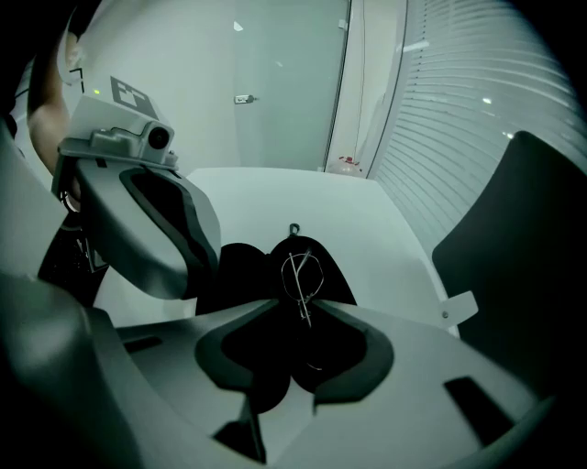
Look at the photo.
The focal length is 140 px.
Input: I want to know how far point (177, 179) is from the camera. [centimeters] Leave out the unit.
Output: 9.1
Input: i need the depth for point (382, 278)
[centimeters] Leave out the unit.
Output: 16.6
Input: Estimate the camera's range to point (183, 163). [centimeters] Leave out the unit.
Output: 128.8
Input: Can you tell how far point (238, 230) is from the camera (centimeters)? Leave out the unit.
Output: 21.3
Input: Depth reading at point (215, 221) (centimeters)? Leave out the unit.
Output: 8.1
Input: What's the distance from my viewpoint to point (188, 140) (centimeters)? Leave out the unit.
Output: 110.1
